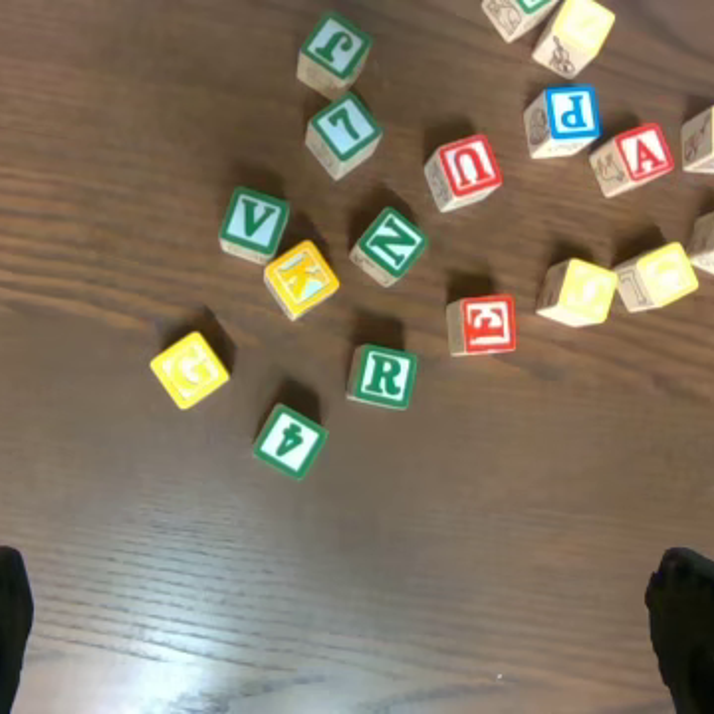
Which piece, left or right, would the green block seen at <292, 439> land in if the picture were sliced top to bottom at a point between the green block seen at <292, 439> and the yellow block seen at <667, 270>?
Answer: left
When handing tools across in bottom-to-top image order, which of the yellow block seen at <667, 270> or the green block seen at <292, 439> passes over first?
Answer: the green block
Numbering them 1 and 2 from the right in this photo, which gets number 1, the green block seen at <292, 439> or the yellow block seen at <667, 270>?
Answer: the yellow block
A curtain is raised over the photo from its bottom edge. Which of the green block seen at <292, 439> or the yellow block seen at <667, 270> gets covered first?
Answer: the green block
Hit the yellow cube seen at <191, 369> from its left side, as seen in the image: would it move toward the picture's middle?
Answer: yes
